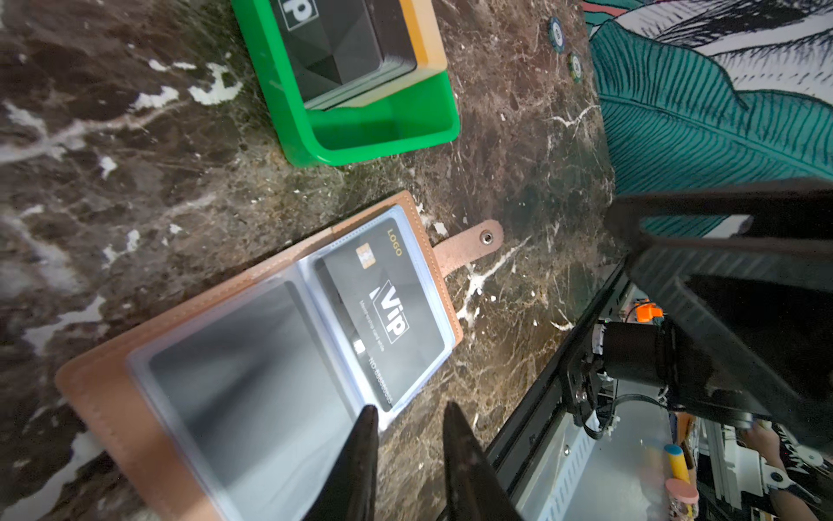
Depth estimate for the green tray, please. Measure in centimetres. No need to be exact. 18 centimetres
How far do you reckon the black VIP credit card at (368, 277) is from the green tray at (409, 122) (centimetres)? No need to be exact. 9 centimetres
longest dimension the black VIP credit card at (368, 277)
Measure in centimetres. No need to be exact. 8 centimetres
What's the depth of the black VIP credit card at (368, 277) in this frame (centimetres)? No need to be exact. 15 centimetres
